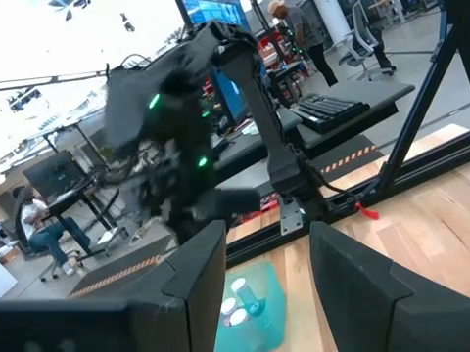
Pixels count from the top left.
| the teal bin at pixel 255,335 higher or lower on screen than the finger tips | lower |
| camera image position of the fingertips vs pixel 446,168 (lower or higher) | lower |
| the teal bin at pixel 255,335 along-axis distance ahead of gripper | 246 millimeters |
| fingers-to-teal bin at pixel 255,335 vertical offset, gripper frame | 305 millimeters down |
